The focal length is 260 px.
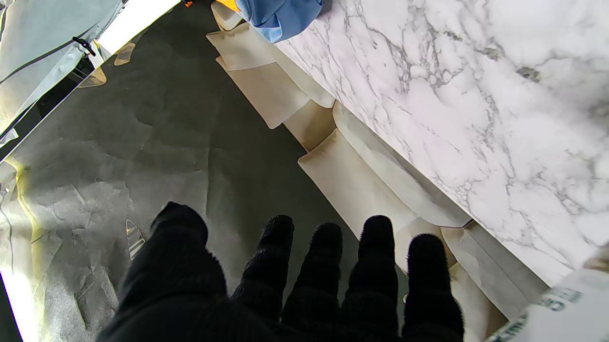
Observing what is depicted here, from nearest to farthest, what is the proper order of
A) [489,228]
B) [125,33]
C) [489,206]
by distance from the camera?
[489,206] → [489,228] → [125,33]

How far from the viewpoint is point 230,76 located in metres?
0.814

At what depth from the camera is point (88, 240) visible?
795 millimetres

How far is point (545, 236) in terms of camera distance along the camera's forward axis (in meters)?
0.259

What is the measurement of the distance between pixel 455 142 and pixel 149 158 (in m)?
0.813

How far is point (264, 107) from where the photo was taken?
30.42 inches

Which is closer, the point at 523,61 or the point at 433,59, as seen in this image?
the point at 523,61

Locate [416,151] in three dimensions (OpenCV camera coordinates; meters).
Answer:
(0.169, -0.044, 0.376)

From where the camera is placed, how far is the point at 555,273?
294 mm

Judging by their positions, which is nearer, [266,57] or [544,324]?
[544,324]

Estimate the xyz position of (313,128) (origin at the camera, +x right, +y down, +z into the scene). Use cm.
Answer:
(4.2, -14.9, 73.7)

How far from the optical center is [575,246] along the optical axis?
230mm

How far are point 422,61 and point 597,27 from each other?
120mm

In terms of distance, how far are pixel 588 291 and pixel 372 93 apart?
12.05 inches

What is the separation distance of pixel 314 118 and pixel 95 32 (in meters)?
1.264

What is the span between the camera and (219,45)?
862 mm

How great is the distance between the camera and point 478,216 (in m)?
0.357

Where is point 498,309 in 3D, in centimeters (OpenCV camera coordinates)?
(40.8, 26.1, 52.5)

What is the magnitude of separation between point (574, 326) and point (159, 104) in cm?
97.5

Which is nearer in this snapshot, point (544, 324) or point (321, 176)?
point (544, 324)

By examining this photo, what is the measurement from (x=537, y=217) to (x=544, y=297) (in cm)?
19.1

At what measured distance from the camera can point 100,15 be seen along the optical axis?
1.253 metres

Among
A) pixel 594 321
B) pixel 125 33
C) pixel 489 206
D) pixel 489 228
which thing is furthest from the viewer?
pixel 125 33
